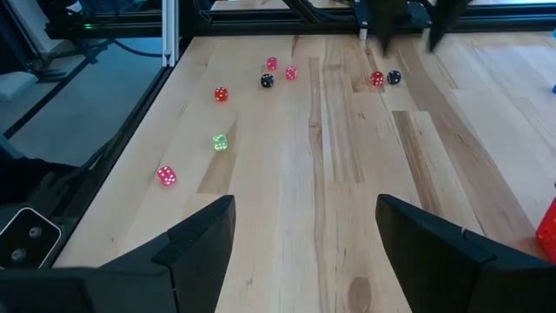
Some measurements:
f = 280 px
From the fingertips, the distance to the green die near (219, 139) comes to 22cm.
The range from the camera to the red die near (167, 175) is 28cm.
I need to move sideways to line up with the red die near (167, 175), and the move is 13cm to the left.
